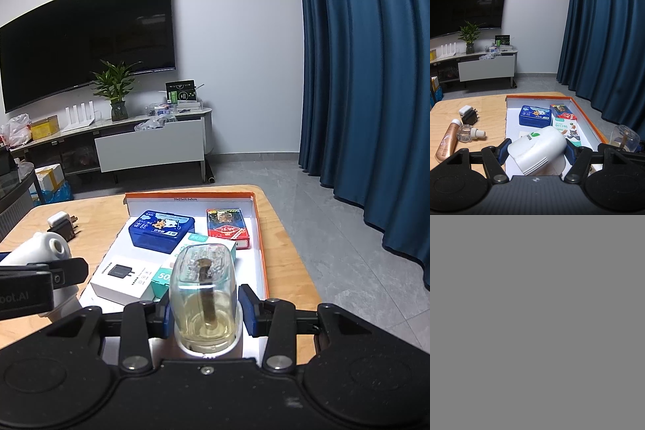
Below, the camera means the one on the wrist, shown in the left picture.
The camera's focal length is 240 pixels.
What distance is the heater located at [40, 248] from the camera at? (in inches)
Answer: 5.1 in
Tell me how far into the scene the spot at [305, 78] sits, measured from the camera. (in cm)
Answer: 141.1 cm
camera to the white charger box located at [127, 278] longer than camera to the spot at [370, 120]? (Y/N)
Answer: N
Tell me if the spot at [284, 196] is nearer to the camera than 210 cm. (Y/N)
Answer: Y
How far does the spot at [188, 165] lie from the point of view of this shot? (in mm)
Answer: 1818 mm
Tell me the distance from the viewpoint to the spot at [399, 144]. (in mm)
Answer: 800 mm
